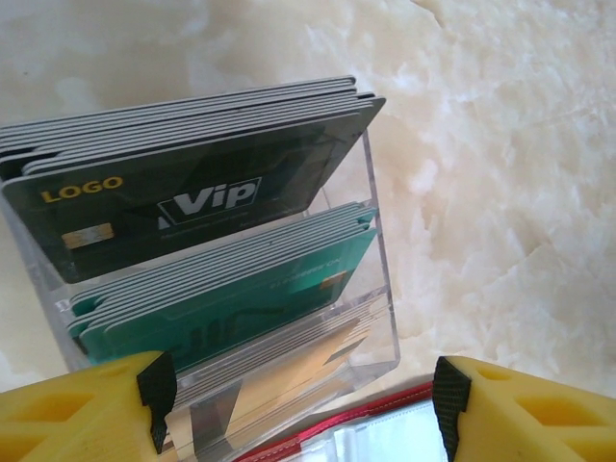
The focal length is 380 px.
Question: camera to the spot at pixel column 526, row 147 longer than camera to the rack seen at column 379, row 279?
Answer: yes

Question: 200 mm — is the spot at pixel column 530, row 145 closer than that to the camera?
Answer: no

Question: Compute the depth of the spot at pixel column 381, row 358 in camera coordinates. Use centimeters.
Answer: Approximately 20 cm.

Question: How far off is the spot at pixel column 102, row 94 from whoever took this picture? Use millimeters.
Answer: Its depth is about 147 mm.

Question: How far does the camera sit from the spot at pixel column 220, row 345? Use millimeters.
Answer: Roughly 125 mm from the viewpoint.

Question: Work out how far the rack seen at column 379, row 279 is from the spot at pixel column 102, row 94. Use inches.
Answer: Around 6 in, point to point.

